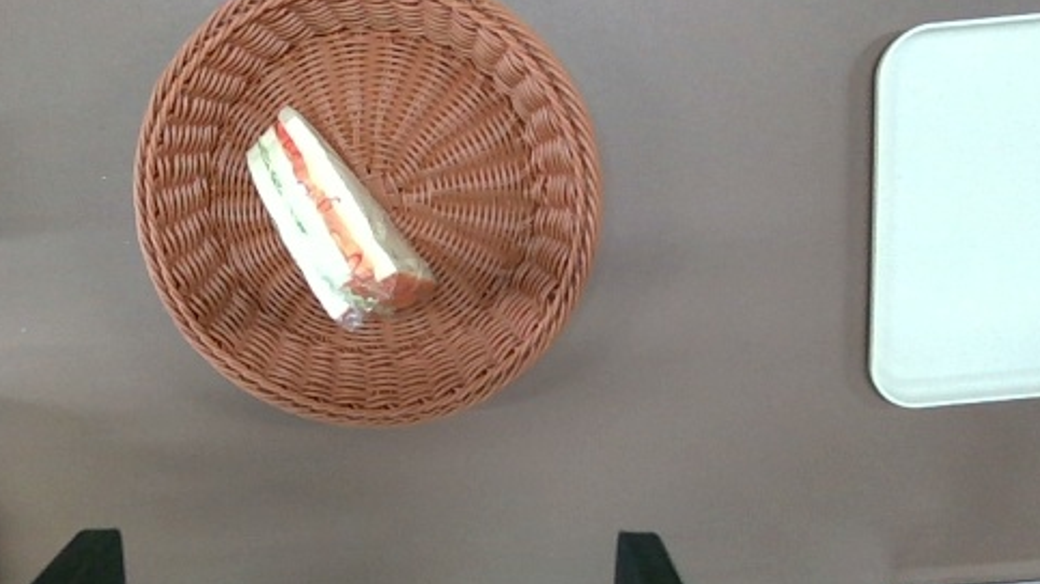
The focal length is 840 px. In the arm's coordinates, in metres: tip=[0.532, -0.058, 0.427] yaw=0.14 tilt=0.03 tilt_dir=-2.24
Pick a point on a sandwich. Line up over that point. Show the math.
Sandwich: pixel (339, 216)
Where the gripper would land: (432, 238)
Gap right in the image ≈ -0.052 m
Gap up in the image ≈ 0.025 m
Image right, in the arm's axes = (cos(yaw), sin(yaw)) = (cos(0.14), sin(0.14)) = (0.990, 0.140)
Image up, in the arm's axes = (-sin(yaw), cos(yaw)) = (-0.140, 0.990)
Move = gap right × image right + gap up × image up = -0.052 × (0.990, 0.140) + 0.025 × (-0.140, 0.990) = (-0.055, 0.017) m
Target = tip + move = (0.532, -0.058) + (-0.055, 0.017) = (0.477, -0.041) m
Distance to move = √((-0.055)² + 0.017²) = 0.058 m
Lined up to begin with (within 0.02 m)? 0.058 ≥ 0.02, so no
